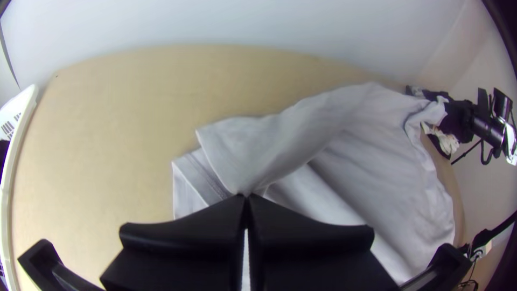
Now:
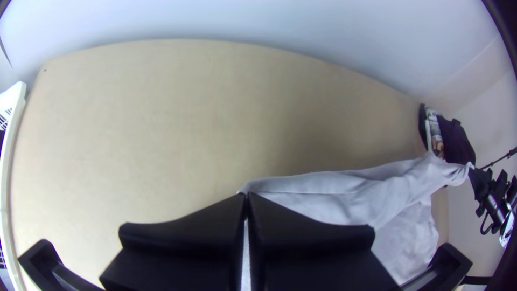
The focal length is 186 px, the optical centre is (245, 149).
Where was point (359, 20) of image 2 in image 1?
[329, 16]
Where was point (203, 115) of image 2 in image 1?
[199, 94]
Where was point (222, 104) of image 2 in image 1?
[215, 87]
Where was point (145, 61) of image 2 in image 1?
[148, 62]
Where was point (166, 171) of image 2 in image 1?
[167, 137]
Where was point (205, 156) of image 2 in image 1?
[202, 123]
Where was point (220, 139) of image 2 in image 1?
[215, 110]
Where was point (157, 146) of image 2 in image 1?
[160, 118]
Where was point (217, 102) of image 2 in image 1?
[211, 86]
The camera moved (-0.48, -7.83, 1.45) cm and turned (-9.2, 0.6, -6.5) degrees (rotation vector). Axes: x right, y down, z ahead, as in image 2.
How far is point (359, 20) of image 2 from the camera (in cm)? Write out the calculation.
Same point in image 1: (329, 16)
Lens distortion: too large to triangulate
Depth: about 30.0 cm
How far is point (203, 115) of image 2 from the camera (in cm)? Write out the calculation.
Same point in image 1: (199, 94)
Lens distortion: small
Corrected for the turn = (199, 94) rotated by (9.2, -0.6, 6.5) degrees = (203, 54)
Disparity in y = 54 - 115 = -61 px
Pixels from centre = 54 - 149 = -95 px
Depth = (focal length * move down - pixels from centre * move ahead) / disparity = (186 * (-7.83) - (-95) * 1.45) / (-61) = (-1456.38 - (-137.75)) / (-61) = -1318.63 / (-61) = 21.6 cm
